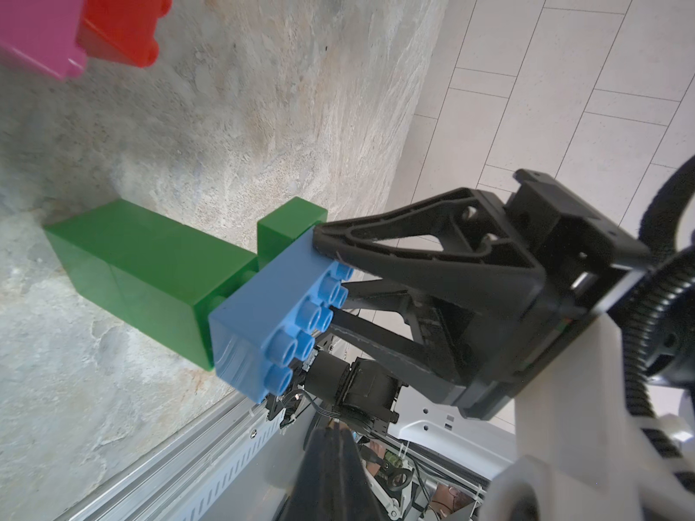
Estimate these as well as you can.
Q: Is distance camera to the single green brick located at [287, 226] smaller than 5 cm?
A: no
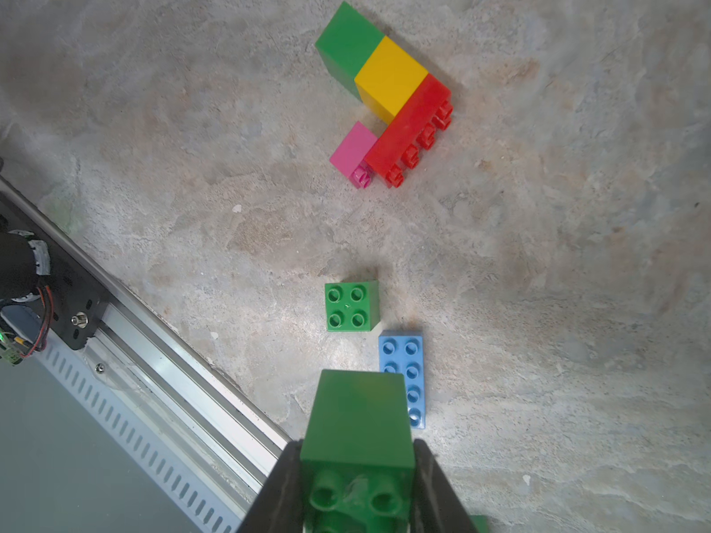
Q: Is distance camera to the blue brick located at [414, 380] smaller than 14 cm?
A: no
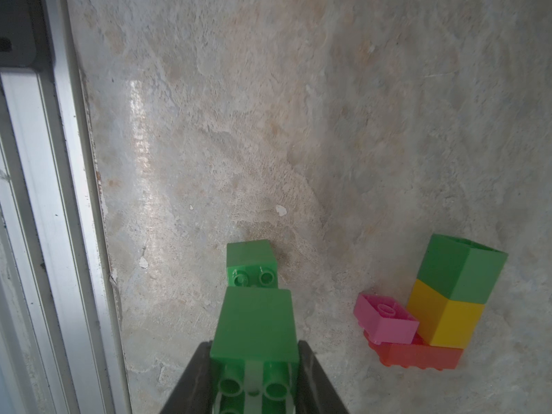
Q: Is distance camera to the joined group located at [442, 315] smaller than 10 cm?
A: no
